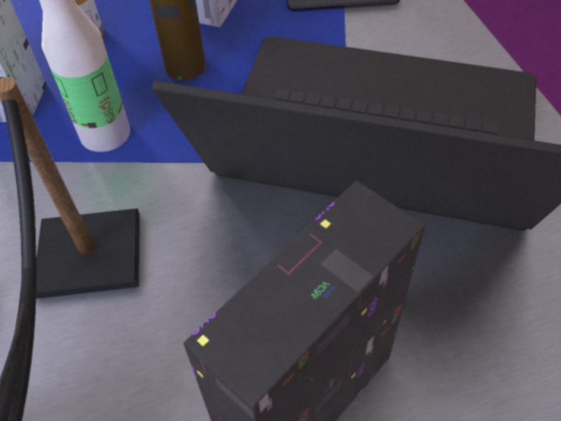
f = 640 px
In this image, the depth of the laptop seen at (381, 144) is roughly 0.52 m.
The camera depth at the box seen at (311, 317) is 0.38 m.
As for pixel (452, 210) and pixel (226, 68), the farther away is pixel (226, 68).
The photo places pixel (68, 174) at a depth of 0.73 m.
Of pixel (485, 21) and pixel (258, 321), the camera is closer to pixel (258, 321).
Given pixel (103, 49) and pixel (405, 101), the farther one from the lens is pixel (405, 101).
Going straight from the box seen at (311, 317) to the laptop seen at (381, 144) covers 0.19 m.
